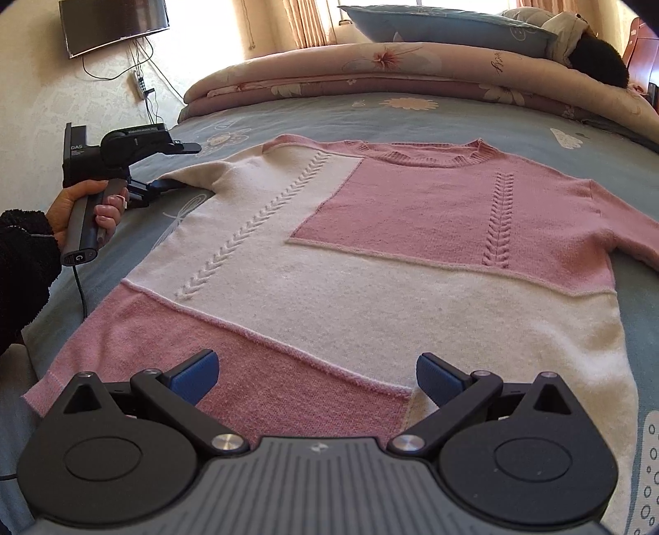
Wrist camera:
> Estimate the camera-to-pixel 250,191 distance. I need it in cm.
~37 cm
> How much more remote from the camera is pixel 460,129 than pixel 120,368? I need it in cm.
~27 cm
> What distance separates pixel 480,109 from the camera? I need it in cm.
~58 cm
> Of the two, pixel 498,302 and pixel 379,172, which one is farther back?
pixel 379,172
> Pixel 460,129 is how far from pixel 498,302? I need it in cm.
~43 cm
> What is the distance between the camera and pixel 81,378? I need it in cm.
~7 cm
